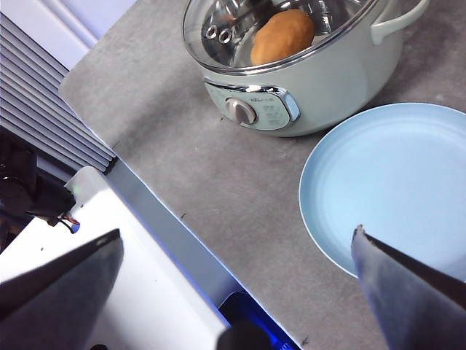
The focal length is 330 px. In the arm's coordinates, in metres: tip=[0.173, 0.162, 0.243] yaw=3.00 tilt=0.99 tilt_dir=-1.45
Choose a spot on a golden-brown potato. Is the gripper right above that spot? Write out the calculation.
Golden-brown potato: pixel (283, 35)
Where the gripper would land: (325, 324)
Error right in the image ≈ 0.010 m (as if seen from straight overhead; perspective puts the point's pixel left of the landing spot)
Error up in the image ≈ 0.286 m
Image right, in the arm's axes = (cos(yaw), sin(yaw)) = (cos(3.00), sin(3.00)) = (-0.990, 0.141)
Image up, in the arm's axes = (-sin(yaw), cos(yaw)) = (-0.141, -0.990)
Move = error right × image right + error up × image up = 0.010 × (-0.990, 0.141) + 0.286 × (-0.141, -0.990) = (-0.050, -0.282) m
New position = tip + move = (0.173, 0.162) + (-0.050, -0.282) = (0.123, -0.120) m
Distance to move = √((-0.050)² + (-0.282)²) = 0.286 m
Lined up (within 0.02 m)? 0.286 ≥ 0.02, so no
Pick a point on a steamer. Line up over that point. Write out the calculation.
Steamer: pixel (328, 81)
Where the gripper would land: (325, 324)
Error right in the image ≈ 0.047 m
Error up in the image ≈ 0.209 m
Image right, in the arm's axes = (cos(yaw), sin(yaw)) = (cos(3.00), sin(3.00)) = (-0.990, 0.141)
Image up, in the arm's axes = (-sin(yaw), cos(yaw)) = (-0.141, -0.990)
Move = error right × image right + error up × image up = 0.047 × (-0.990, 0.141) + 0.209 × (-0.141, -0.990) = (-0.076, -0.200) m
New position = tip + move = (0.173, 0.162) + (-0.076, -0.200) = (0.097, -0.038) m
Distance to move = √((-0.076)² + (-0.200)²) = 0.214 m
Lined up to begin with (within 0.02 m)? 0.214 ≥ 0.02, so no
